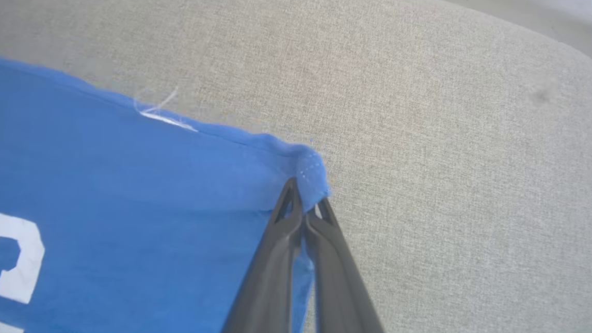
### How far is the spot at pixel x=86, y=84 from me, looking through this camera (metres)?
0.184 metres or so.

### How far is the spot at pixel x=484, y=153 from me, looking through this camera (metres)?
0.206 metres or so.

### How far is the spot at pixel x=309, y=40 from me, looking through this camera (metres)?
0.219 metres or so.

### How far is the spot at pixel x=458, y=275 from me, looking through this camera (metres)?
0.181 metres or so.

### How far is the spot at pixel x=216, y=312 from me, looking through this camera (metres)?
0.161 metres or so.

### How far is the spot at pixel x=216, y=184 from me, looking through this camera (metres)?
0.169 metres or so.

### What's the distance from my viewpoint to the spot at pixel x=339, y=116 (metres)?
It's 0.201 metres away.

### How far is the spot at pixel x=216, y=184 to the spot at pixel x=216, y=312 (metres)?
Approximately 0.081 metres.

